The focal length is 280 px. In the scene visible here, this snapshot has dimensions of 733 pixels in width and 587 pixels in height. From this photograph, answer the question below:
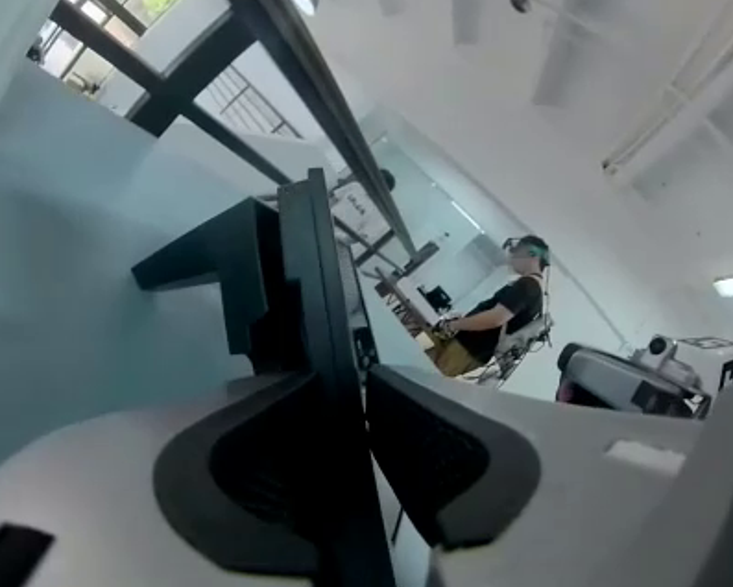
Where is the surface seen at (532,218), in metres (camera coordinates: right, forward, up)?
(1.938, 2.915, 0.783)

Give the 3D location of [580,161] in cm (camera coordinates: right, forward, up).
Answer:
(259.5, 263.9, 141.4)

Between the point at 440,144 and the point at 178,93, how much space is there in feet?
11.393

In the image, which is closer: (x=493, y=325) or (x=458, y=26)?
(x=493, y=325)

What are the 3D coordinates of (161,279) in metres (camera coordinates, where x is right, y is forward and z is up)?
(-0.106, 0.125, 0.003)

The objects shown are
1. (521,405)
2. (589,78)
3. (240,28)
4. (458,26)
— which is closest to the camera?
(521,405)

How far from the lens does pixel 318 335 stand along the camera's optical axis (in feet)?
0.335

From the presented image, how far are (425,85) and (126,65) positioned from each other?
3.979 m

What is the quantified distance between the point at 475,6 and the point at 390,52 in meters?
1.455

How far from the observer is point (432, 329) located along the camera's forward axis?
1.720m

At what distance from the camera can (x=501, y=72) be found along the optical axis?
9.050 ft

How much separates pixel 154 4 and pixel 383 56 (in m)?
5.406

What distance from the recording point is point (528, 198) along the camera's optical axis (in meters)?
2.910

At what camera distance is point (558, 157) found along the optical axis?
107.50 inches

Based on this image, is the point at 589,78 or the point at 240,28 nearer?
the point at 240,28

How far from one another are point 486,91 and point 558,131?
3.484 feet

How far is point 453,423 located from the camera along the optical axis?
7.7 cm

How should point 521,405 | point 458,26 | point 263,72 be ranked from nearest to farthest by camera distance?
point 521,405 < point 458,26 < point 263,72

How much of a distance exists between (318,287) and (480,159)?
3.619 meters

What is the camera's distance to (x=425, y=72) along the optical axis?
3058 mm

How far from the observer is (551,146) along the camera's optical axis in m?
2.742

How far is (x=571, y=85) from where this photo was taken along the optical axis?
2189mm
